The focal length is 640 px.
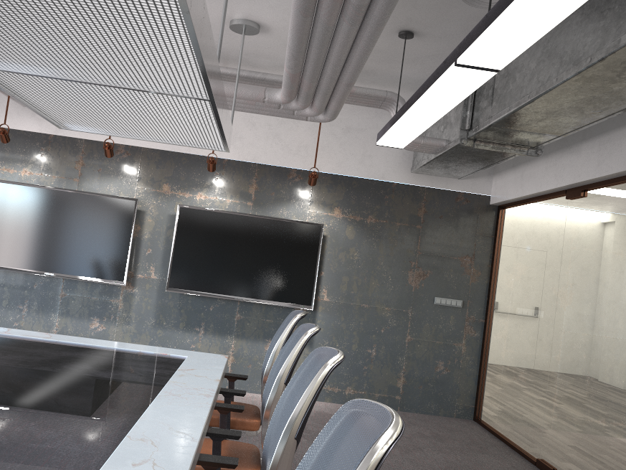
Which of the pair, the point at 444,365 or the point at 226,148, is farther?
the point at 444,365

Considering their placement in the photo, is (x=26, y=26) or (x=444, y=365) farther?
(x=444, y=365)

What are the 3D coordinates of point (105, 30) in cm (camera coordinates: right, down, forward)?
(-86, -85, 261)

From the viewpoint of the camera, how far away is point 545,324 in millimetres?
5813

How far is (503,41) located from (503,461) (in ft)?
13.8

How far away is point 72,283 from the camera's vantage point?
22.6 ft

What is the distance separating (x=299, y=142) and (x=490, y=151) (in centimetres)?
231

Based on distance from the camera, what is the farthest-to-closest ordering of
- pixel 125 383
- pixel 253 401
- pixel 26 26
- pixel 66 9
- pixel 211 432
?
1. pixel 253 401
2. pixel 125 383
3. pixel 211 432
4. pixel 26 26
5. pixel 66 9

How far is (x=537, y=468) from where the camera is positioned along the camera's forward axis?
554 cm

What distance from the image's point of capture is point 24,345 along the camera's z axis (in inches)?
153

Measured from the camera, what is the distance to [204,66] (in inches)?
113

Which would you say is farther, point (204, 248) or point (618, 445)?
point (204, 248)

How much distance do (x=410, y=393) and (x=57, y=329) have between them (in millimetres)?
3956

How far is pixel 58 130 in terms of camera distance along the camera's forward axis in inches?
274

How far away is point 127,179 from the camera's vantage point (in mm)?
6992

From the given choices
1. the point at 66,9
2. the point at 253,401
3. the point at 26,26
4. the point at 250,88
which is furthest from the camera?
the point at 253,401

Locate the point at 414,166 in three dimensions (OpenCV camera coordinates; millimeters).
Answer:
(1125, -767, 7117)

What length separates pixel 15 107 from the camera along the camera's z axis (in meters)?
6.93

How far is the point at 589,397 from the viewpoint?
491 cm

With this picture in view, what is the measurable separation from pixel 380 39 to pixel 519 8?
2992 millimetres

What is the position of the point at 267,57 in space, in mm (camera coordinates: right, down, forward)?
(-429, -1660, 5929)

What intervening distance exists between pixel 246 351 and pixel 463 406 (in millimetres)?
2517

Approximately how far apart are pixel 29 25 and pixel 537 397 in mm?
5052
